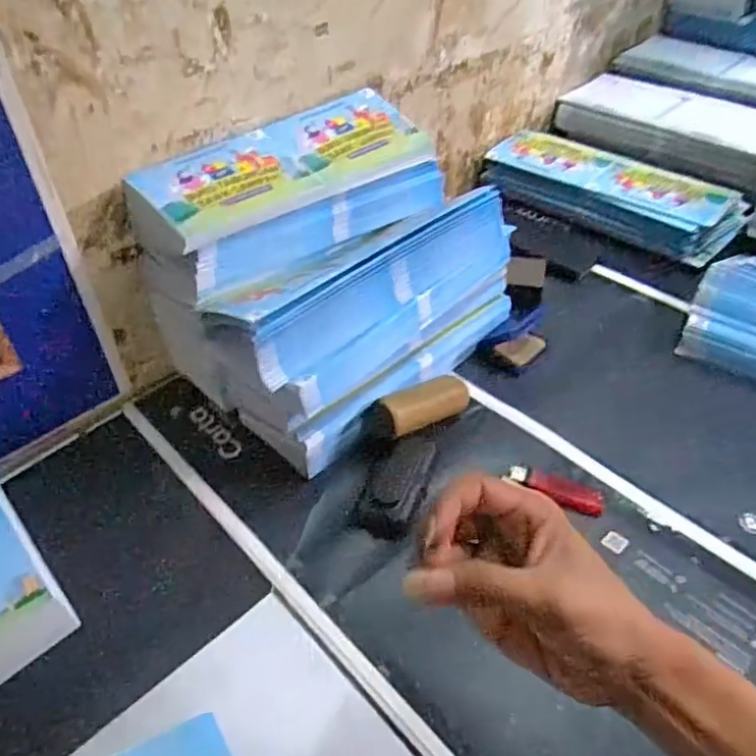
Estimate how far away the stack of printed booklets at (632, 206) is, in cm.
82.8
